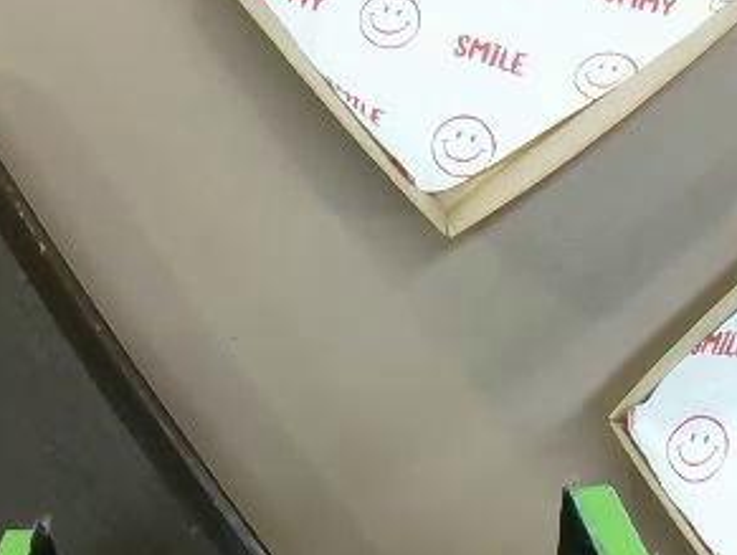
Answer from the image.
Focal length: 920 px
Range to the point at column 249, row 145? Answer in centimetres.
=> 25.3 cm
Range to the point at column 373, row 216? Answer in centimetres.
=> 24.9 cm
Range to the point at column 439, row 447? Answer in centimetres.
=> 24.1 cm
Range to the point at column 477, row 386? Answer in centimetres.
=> 24.2 cm
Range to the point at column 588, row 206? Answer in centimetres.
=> 24.6 cm
